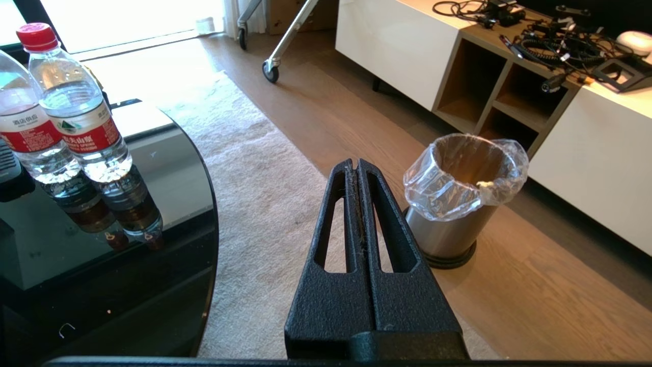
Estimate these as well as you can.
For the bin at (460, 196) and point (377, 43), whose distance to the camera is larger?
Between the bin at (460, 196) and point (377, 43), the one lying at greater depth is point (377, 43).
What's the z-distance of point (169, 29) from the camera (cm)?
The picture puts point (169, 29) at a depth of 178.7 centimetres.
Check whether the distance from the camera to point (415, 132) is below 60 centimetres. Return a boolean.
False
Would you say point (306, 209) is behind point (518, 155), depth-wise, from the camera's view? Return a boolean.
True
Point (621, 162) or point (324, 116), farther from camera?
Of point (621, 162) and point (324, 116), the more distant from the viewpoint is point (324, 116).
